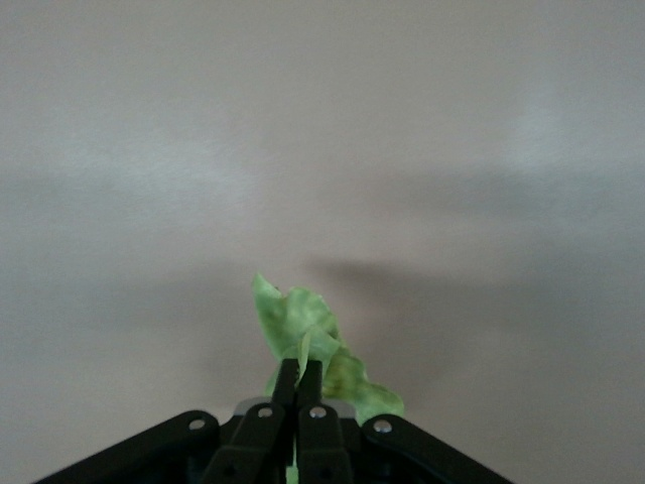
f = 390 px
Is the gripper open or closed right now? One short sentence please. The gripper is closed, or very nearly so.
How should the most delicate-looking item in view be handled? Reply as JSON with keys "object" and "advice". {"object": "green leafy piece", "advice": "use light grip force and move slowly so it doesn't tear or crush"}
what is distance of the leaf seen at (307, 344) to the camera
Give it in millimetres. 159 mm.
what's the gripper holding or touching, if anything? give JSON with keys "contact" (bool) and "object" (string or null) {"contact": true, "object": "green leafy piece"}
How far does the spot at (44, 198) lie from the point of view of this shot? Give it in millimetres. 292 mm.
